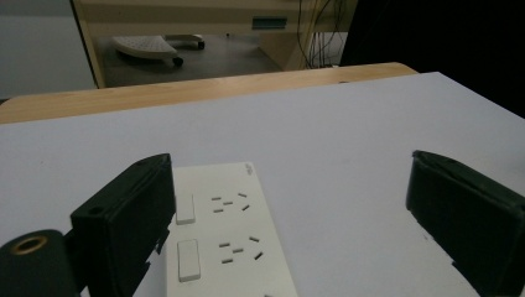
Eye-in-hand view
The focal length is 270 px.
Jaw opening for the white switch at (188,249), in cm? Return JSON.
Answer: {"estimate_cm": 1.3}
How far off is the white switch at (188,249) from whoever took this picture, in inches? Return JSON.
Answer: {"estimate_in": 7.6}
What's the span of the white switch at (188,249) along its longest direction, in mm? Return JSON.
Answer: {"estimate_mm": 28}
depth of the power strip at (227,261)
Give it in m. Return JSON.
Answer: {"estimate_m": 0.192}
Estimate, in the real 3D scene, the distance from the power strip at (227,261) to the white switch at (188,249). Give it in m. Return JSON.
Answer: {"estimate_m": 0.029}
